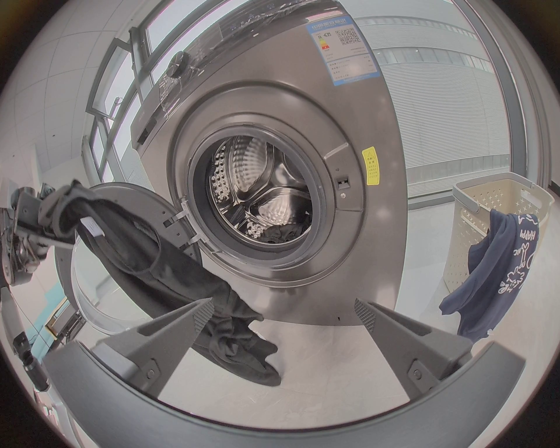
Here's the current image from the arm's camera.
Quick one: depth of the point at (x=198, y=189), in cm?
34.4 cm
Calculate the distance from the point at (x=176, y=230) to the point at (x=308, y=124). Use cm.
37.6 cm
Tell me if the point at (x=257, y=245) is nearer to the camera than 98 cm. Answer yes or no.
yes
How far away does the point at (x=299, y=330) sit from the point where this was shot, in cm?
46.4 cm
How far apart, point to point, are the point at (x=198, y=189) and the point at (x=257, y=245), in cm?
21.8 cm
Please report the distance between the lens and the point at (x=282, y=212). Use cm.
63.1 cm
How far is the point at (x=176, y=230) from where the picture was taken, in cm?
34.0 cm
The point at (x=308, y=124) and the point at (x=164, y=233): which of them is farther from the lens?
the point at (x=164, y=233)
